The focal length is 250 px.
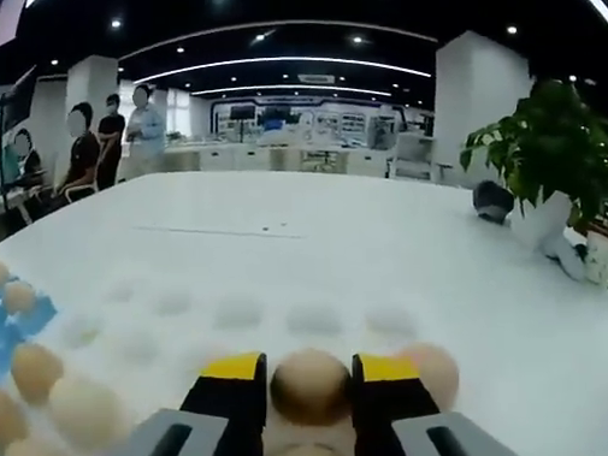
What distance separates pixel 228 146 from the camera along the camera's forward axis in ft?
8.307

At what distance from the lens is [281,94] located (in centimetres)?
523.2

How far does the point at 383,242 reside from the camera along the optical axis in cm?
35.5

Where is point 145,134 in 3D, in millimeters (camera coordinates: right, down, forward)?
(-1820, -1092, 2360)

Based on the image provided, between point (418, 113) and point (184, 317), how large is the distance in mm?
6213

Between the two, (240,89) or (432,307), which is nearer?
(432,307)

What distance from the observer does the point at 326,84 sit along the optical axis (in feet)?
16.550

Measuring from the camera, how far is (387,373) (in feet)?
0.270

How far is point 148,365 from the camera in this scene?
135 millimetres

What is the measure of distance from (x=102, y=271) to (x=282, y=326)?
242 mm

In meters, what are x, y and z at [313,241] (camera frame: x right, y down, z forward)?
(0.013, 0.018, 0.350)

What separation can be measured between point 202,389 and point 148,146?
122.94 inches

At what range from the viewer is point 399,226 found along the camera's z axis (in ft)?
1.374

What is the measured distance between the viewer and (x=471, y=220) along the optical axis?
48.2cm

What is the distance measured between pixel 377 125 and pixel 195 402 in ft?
11.219

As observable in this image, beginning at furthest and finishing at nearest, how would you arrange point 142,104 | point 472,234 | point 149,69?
point 149,69
point 142,104
point 472,234

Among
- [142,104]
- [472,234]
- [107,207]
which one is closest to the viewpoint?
[472,234]

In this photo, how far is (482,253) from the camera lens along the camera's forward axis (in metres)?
0.328

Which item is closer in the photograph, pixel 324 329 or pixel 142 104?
pixel 324 329

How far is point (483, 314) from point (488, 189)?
470 millimetres

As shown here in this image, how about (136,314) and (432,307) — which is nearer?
(136,314)

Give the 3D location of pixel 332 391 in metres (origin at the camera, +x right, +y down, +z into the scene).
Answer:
(0.012, 0.066, 0.087)

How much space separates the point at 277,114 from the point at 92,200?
5.302 meters
